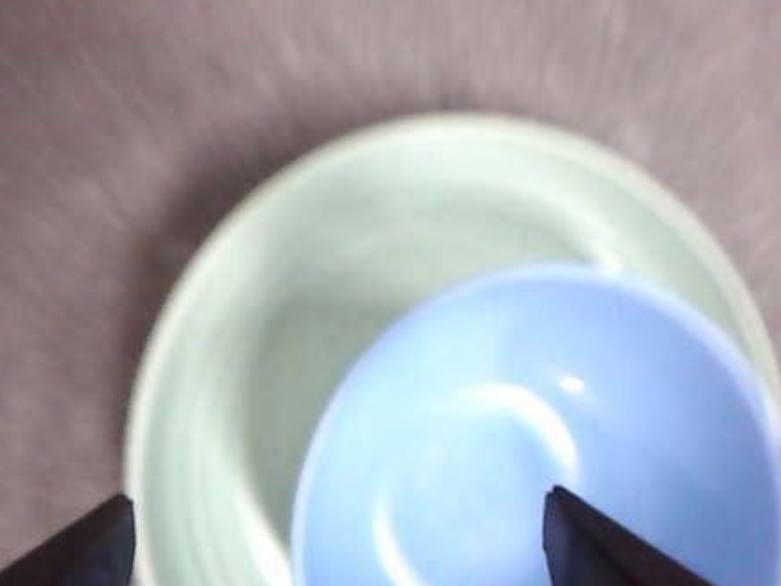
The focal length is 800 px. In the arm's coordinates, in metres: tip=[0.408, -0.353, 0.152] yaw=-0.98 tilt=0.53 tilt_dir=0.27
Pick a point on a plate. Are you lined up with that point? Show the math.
Plate: pixel (275, 303)
Spot straight below the gripper: (273, 479)
Offset right in the image ~ 0.000 m
Offset up in the image ~ 0.052 m
Image right, in the arm's axes = (cos(yaw), sin(yaw)) = (cos(-0.98), sin(-0.98)) = (0.557, -0.830)
Image up, in the arm's axes = (-sin(yaw), cos(yaw)) = (0.830, 0.557)
Move = offset right * image right + offset up * image up = 0.000 * (0.557, -0.830) + 0.052 * (0.830, 0.557) = (0.043, 0.029) m
Target = tip + move = (0.408, -0.353) + (0.043, 0.029) = (0.451, -0.324) m
Length of the move = sqrt(0.043**2 + 0.029**2) = 0.052 m
Lined up (within 0.02 m)? 0.052 >= 0.02, so no
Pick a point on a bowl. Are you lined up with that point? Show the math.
Bowl: pixel (505, 427)
Spot straight below the gripper: (273, 479)
Offset right in the image ~ 0.074 m
Offset up in the image ~ 0.014 m
Image right, in the arm's axes = (cos(yaw), sin(yaw)) = (cos(-0.98), sin(-0.98)) = (0.557, -0.830)
Image up, in the arm's axes = (-sin(yaw), cos(yaw)) = (0.830, 0.557)
Move = offset right * image right + offset up * image up = 0.074 * (0.557, -0.830) + 0.014 * (0.830, 0.557) = (0.053, -0.054) m
Target = tip + move = (0.408, -0.353) + (0.053, -0.054) = (0.461, -0.407) m
Length of the move = sqrt(0.053**2 + (-0.054)**2) = 0.076 m
Lined up (within 0.02 m)? 0.076 >= 0.02, so no
